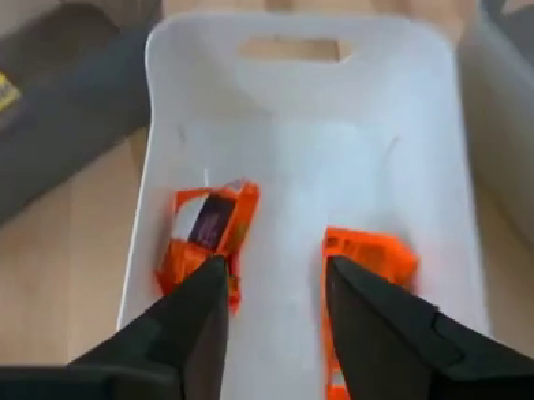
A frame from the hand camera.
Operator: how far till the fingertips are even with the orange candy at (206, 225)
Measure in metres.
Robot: 0.105 metres.
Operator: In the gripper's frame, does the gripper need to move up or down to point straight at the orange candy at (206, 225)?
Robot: Down.
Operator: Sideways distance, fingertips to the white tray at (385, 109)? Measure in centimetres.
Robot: Right 7.3 centimetres.
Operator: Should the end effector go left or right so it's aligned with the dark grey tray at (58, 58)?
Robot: Left.
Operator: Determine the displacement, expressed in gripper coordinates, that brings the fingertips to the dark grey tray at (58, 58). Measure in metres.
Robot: Left 0.133 metres, then up 0.042 metres, then forward 0.216 metres.
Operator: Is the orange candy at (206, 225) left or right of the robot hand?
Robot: Left.
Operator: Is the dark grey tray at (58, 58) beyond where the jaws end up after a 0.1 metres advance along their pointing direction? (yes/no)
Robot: Yes.
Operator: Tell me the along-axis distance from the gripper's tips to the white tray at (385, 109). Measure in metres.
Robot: 0.156 metres.
